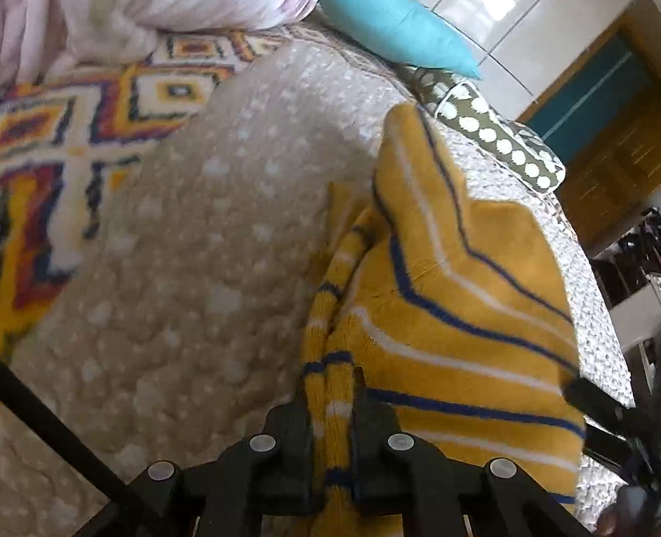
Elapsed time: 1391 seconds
how far away is the point at (395, 465) from the dotted cushion at pixel (495, 136)
Answer: 70.4 cm
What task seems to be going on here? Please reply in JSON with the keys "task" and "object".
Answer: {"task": "handling or folding clothing on a bed", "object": "yellow striped knit garment"}
Give me the range from the camera to the point at (387, 50).
Answer: 58.3 cm
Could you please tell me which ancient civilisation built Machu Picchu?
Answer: Machu Picchu was built by the Inca civilisation in the 15th century.
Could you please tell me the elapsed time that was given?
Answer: 1391 seconds
Which is farther out, the teal pillow at pixel (388, 18) or the dotted cushion at pixel (495, 136)?
Answer: the dotted cushion
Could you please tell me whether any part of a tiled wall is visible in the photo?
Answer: Yes, part of a tiled wall is visible near the top right.
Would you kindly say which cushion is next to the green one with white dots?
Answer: The plain turquoise cushion is next to the green one with white dots.
